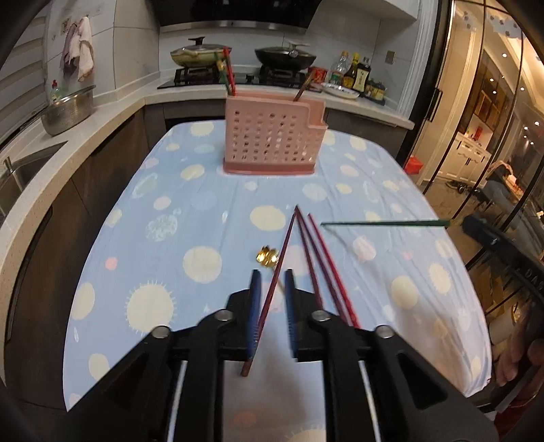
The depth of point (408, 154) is 104.0 centimeters.
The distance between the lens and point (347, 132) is 90.3 centimeters.
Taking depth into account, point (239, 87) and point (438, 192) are 276.0 centimeters apart.
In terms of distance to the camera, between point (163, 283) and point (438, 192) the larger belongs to point (438, 192).
